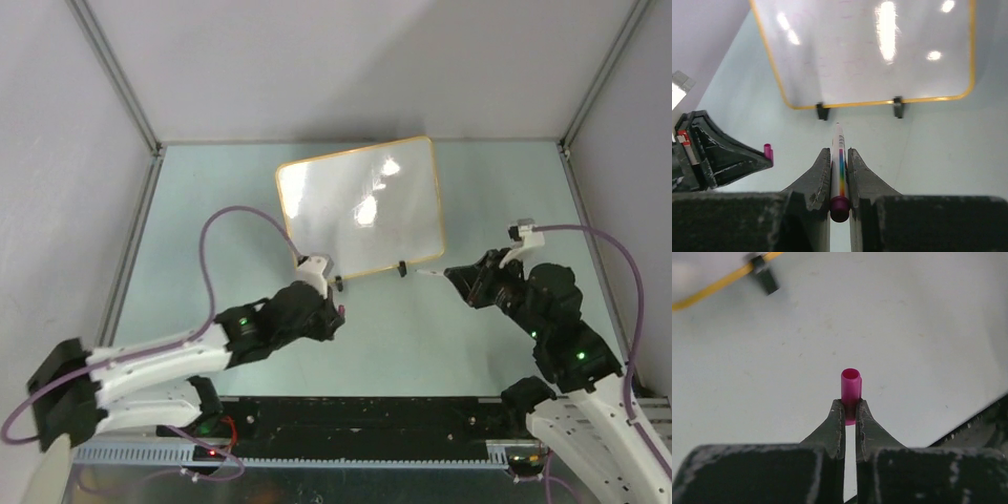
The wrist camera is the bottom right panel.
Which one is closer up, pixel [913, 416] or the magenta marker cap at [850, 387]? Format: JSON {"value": "magenta marker cap at [850, 387]"}
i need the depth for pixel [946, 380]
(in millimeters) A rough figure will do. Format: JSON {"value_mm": 295}
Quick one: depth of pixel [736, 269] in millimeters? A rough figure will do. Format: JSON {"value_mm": 192}
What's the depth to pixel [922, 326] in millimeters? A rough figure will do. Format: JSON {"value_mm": 281}
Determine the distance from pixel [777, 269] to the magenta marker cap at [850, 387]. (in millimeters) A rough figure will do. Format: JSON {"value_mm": 165}
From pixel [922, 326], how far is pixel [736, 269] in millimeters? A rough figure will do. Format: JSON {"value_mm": 211}
